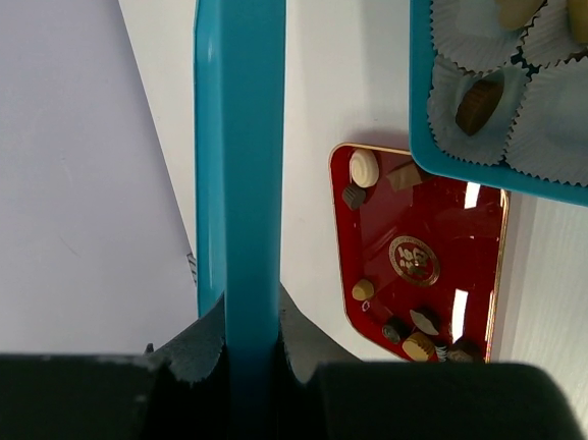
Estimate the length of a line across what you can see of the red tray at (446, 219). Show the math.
Physical size ≈ 16.1 cm
Opposite edges: (338, 246), (499, 266)
Size in the image = √((499 − 338)² + (266 − 246)²) = 162 px
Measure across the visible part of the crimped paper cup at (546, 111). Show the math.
Physical size ≈ 6.2 cm
Opposite edges: (546, 69), (546, 178)
Size in the image = 178 − 69 = 109 px
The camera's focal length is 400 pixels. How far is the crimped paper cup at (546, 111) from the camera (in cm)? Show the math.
Distance = focal length × physical size ÷ size in the image = 400 × 6.2 ÷ 109 = 22.8 cm
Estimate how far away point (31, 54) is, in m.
0.607
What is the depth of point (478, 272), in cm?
33.5
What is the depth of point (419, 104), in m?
0.267
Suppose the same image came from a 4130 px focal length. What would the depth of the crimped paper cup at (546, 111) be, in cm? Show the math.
Distance = focal length × physical size ÷ size in the image = 4130 × 6.2 ÷ 109 = 234.9 cm
